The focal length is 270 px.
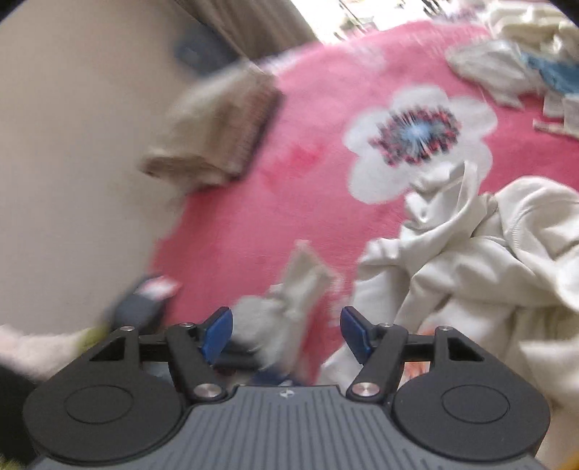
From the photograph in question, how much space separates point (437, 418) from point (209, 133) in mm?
493

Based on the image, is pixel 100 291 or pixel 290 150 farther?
pixel 100 291

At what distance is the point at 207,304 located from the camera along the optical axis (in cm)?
37.4

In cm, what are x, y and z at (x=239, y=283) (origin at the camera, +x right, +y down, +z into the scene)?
(-6.7, 5.2, 35.8)

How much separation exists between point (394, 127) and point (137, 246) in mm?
1226

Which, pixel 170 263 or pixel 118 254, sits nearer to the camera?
pixel 170 263

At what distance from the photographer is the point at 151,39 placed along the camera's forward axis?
1056 mm

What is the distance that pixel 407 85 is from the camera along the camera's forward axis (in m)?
0.361

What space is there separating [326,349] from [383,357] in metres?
0.203

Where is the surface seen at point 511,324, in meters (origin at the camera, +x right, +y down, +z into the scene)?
(0.192, 0.069, 0.165)

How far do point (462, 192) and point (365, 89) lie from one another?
0.320 m

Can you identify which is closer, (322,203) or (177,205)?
(322,203)

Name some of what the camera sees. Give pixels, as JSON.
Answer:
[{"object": "sweatshirt", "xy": [469, 260]}]

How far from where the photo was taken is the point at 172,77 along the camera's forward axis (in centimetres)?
123.7

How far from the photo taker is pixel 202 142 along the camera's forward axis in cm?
42.9

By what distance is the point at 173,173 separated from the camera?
490 mm

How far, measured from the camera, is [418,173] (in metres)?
0.287

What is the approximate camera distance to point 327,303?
0.280 m
